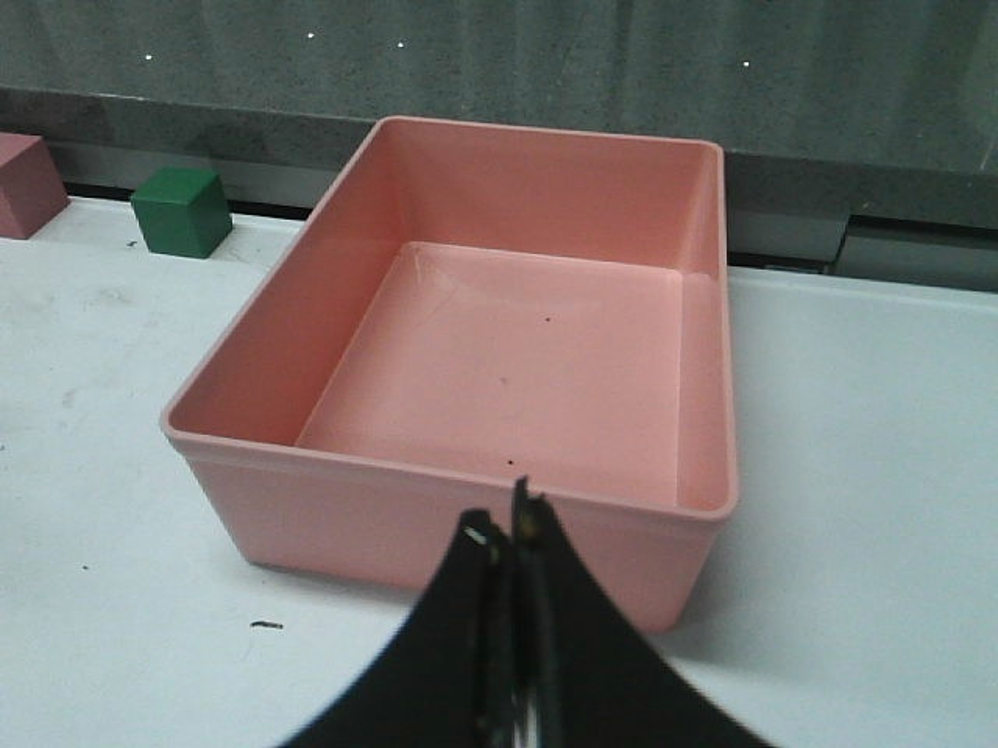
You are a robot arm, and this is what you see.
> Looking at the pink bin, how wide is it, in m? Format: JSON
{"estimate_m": 0.237}
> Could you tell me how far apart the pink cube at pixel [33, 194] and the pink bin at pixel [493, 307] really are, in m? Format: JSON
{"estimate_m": 0.384}
